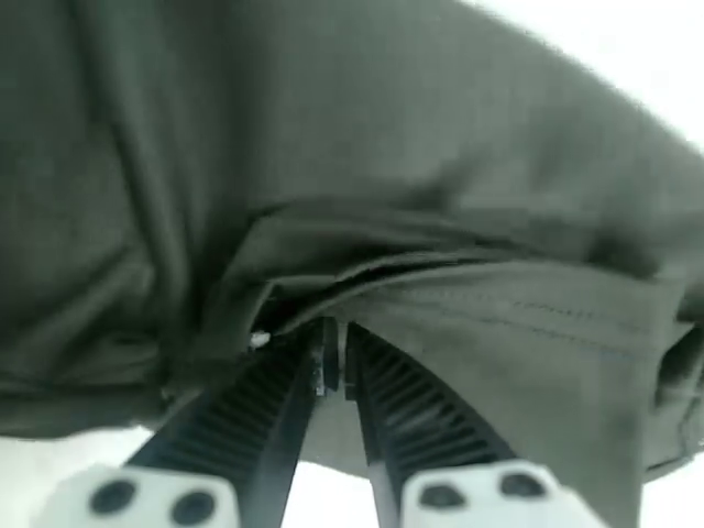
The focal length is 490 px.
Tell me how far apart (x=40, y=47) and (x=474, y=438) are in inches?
5.05

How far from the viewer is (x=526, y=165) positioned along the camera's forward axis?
12.8 cm

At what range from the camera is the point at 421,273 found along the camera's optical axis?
132 mm

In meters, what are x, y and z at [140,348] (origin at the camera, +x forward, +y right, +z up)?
(0.137, -0.061, -0.023)

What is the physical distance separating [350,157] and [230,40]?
38 millimetres

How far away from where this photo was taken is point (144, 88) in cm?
12.0

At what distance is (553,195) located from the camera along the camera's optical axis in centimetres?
13.2

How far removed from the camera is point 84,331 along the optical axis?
134 mm

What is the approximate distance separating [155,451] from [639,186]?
0.13m

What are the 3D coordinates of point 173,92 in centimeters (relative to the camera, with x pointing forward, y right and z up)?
(12.1, -4.6, 4.2)

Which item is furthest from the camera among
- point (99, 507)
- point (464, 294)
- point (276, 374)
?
point (464, 294)

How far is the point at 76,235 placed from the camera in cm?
12.9

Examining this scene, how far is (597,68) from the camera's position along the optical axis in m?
0.12

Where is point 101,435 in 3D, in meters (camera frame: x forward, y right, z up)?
(0.147, -0.078, -0.050)

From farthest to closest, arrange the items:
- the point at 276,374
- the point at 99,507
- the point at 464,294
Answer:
the point at 464,294 → the point at 276,374 → the point at 99,507

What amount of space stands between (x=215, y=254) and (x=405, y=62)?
2.74 inches

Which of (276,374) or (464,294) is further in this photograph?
(464,294)

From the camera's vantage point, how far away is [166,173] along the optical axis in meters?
0.13

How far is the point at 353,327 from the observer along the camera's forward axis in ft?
0.43

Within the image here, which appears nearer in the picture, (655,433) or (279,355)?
(279,355)

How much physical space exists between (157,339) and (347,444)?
0.200ft

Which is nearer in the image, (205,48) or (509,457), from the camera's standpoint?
(509,457)
